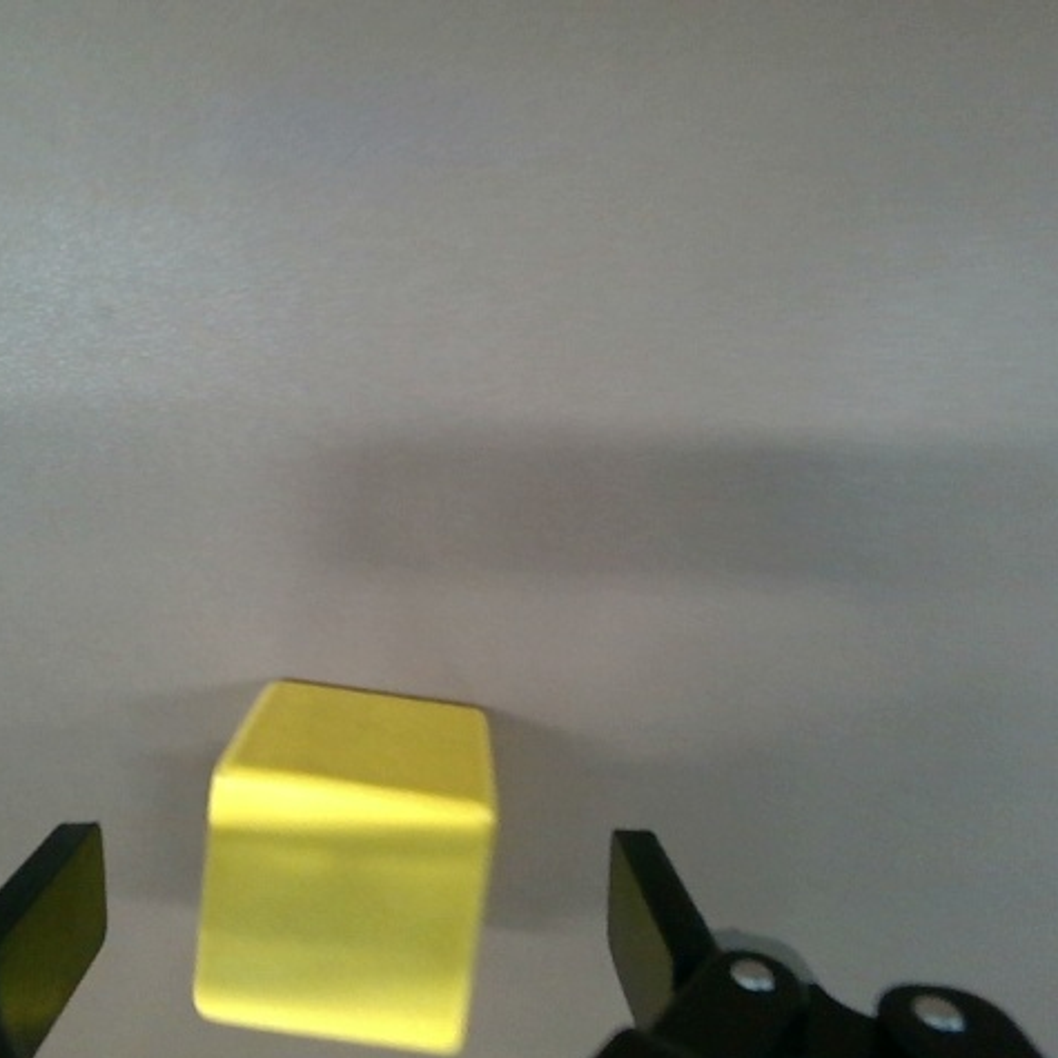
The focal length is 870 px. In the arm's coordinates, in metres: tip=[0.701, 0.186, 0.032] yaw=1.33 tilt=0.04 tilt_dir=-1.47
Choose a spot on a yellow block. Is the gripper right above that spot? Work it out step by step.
Yellow block: pixel (353, 898)
Spot straight below the gripper: (365, 851)
Offset right in the image ≈ -0.001 m
Offset up in the image ≈ -0.001 m
Image right, in the arm's axes = (cos(yaw), sin(yaw)) = (cos(1.33), sin(1.33)) = (0.238, 0.971)
Image up, in the arm's axes = (-sin(yaw), cos(yaw)) = (-0.971, 0.238)
Move = offset right · image right + offset up · image up = -0.001 · (0.238, 0.971) + (-0.001) · (-0.971, 0.238) = (0.001, -0.001) m
Target = tip + move = (0.701, 0.186) + (0.001, -0.001) = (0.702, 0.185) m
Length of the move = √(0.001² + (-0.001)²) = 0.001 m
Lined up (within 0.02 m)? 0.001 < 0.02, so yes
